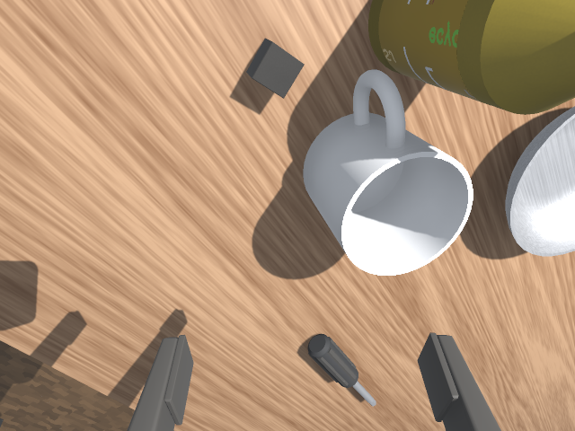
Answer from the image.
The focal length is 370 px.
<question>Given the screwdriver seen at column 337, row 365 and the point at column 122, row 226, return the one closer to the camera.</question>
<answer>The point at column 122, row 226 is nearer.</answer>
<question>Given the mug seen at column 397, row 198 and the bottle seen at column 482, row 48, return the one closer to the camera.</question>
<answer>The bottle is nearer.</answer>
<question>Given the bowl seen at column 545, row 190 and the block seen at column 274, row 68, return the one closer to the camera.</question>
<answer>The block is nearer.</answer>
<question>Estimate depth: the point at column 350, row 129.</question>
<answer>Its depth is about 23.9 cm.</answer>
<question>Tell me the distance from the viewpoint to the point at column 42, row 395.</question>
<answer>I'd estimate 118.3 cm.</answer>
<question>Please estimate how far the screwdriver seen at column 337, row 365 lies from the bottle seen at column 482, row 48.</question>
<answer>It comes to 30.4 cm.</answer>
